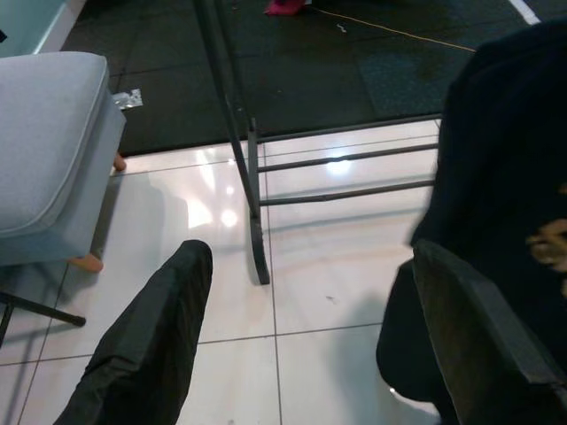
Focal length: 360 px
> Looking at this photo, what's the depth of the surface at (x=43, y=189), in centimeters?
64.6 cm
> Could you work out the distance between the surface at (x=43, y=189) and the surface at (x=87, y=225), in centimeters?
16.1 cm
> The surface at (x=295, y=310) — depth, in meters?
0.819 m
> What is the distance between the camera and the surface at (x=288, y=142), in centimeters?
111.6 cm
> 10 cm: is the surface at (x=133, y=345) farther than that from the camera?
no
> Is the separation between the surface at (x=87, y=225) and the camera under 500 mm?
no
